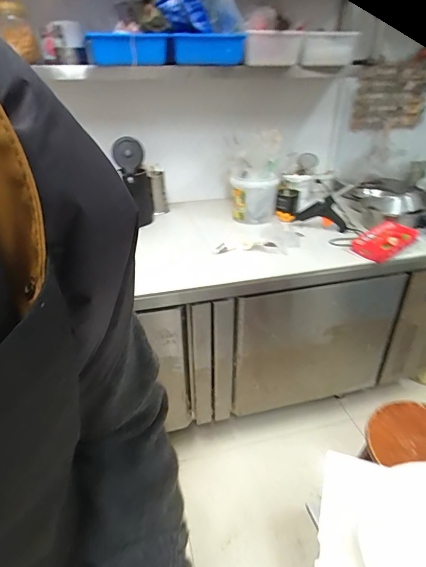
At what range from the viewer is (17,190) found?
0.505 feet

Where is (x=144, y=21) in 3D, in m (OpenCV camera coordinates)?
(-0.234, -0.902, 1.256)

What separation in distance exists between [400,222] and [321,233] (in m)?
0.292

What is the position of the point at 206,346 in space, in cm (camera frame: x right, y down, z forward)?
(-2.4, 21.3, 123.8)

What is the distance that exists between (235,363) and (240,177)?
2.464 ft

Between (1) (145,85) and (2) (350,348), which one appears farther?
(2) (350,348)

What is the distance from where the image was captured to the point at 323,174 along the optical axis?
1864mm

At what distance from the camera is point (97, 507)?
0.297m

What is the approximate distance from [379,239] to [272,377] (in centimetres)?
65.0

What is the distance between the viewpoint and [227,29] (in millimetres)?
1162

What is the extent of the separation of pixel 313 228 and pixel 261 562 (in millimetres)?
1207

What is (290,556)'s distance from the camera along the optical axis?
3.984ft

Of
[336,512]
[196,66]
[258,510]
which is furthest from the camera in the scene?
[258,510]

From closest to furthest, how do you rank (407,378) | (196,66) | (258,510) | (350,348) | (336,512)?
(336,512) → (196,66) → (258,510) → (350,348) → (407,378)

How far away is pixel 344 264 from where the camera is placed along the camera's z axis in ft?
4.232

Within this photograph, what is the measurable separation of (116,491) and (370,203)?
5.000 feet

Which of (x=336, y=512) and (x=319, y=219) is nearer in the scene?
(x=336, y=512)

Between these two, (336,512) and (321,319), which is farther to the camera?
(321,319)

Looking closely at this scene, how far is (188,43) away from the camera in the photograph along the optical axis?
1.181 metres

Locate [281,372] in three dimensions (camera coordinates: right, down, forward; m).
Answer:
(0.267, 0.348, 1.421)

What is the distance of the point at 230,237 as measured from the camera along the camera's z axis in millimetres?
1397

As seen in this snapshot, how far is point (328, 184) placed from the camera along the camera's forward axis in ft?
6.045

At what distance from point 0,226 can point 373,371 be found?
65.86 inches
